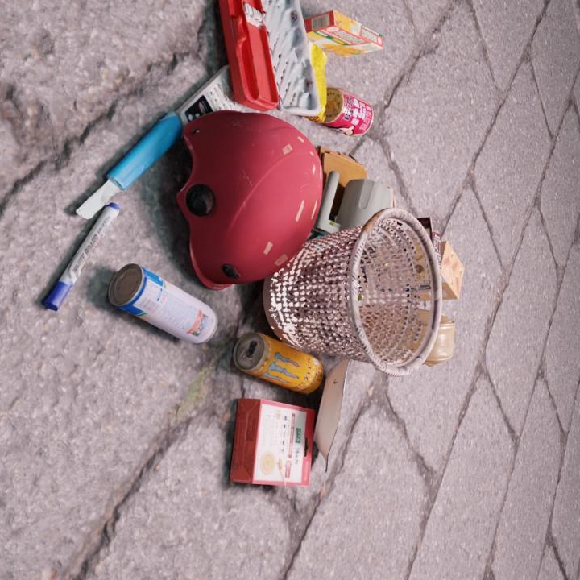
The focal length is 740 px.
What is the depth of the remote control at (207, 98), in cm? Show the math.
Edges: (175, 114), (230, 88)
Actual span across the view ≈ 8.2 cm
Span in pixels = sqrt((230 - 175)^2 + (114 - 88)^2) = 61 px
Depth = focal length * actual span / span in pixels = 740 * 8.2 / 61 = 99.5 cm
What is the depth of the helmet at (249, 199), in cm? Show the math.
Edges: (224, 110), (224, 288)
Actual span across the view ≈ 23.2 cm
Span in pixels = 288 - 110 = 178 px
Depth = focal length * actual span / span in pixels = 740 * 23.2 / 178 = 96.4 cm
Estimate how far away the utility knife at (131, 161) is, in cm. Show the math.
Edges: (180, 118), (81, 217)
Actual span across the view ≈ 16.4 cm
Span in pixels = sqrt((180 - 81)^2 + (217 - 118)^2) = 140 px
Depth = focal length * actual span / span in pixels = 740 * 16.4 / 140 = 86.7 cm
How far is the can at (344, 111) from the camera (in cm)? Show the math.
Edges: (326, 104), (372, 122)
Actual span across the view ≈ 8.2 cm
Span in pixels = sqrt((372 - 326)^2 + (122 - 104)^2) = 49 px
Depth = focal length * actual span / span in pixels = 740 * 8.2 / 49 = 123.8 cm
